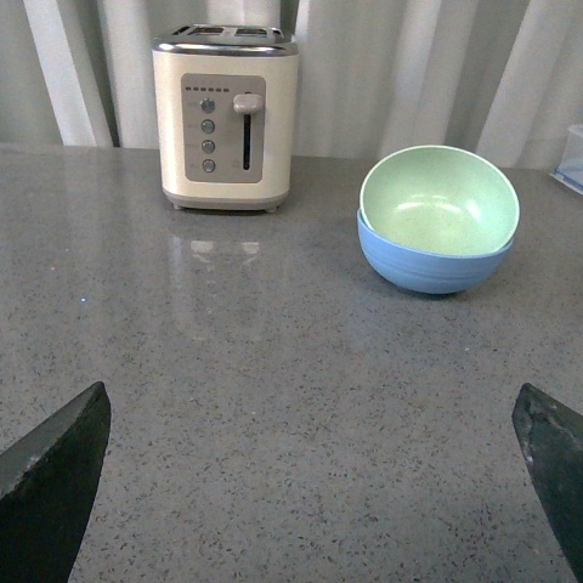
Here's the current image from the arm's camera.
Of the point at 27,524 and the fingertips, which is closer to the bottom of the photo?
The point at 27,524.
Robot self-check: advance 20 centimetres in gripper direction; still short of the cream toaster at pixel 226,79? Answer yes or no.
Yes.
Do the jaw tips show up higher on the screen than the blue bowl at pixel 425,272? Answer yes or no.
No.
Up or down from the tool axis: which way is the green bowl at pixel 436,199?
Down.
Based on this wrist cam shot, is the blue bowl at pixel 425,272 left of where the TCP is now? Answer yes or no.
No.
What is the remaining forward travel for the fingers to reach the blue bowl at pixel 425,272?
27.1 centimetres.
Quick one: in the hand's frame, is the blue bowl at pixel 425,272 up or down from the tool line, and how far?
Down 10.8 centimetres.
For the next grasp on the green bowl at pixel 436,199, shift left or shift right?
Right.
